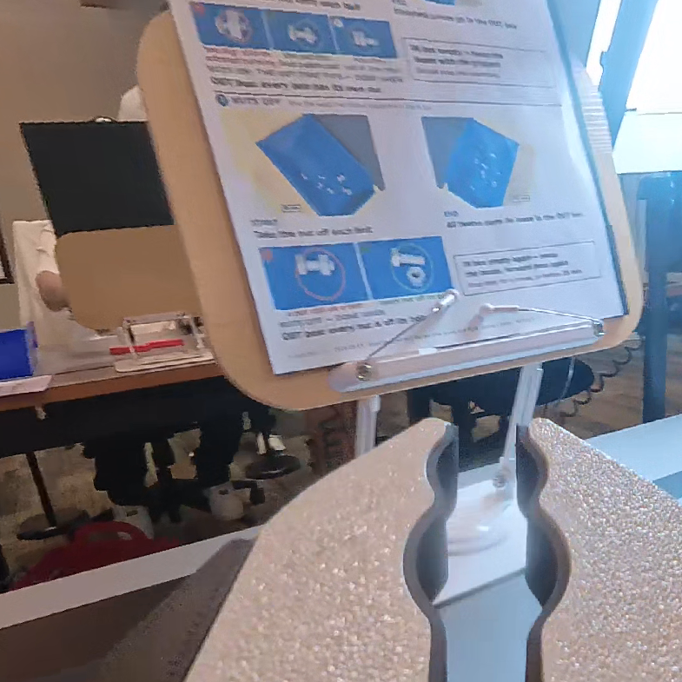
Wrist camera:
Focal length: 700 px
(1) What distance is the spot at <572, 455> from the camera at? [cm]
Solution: 10.7 centimeters.
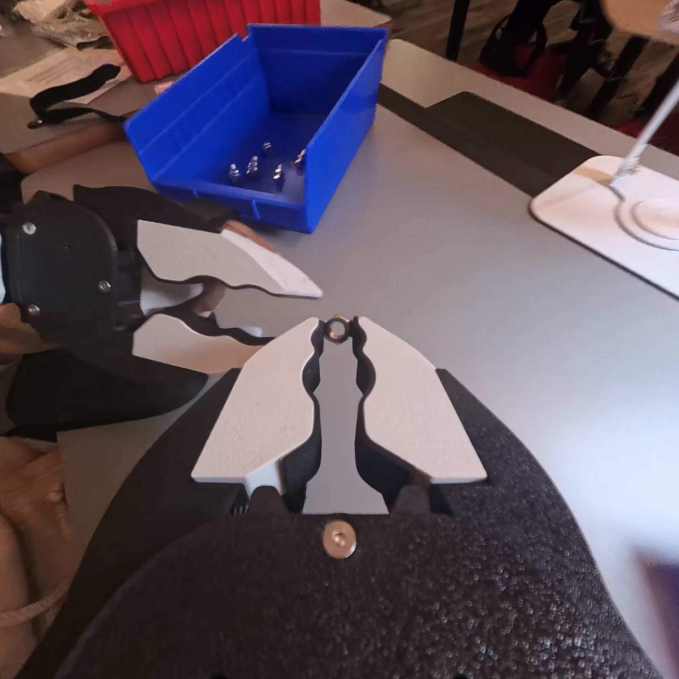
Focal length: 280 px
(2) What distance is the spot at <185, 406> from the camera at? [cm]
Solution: 25.5 centimeters.
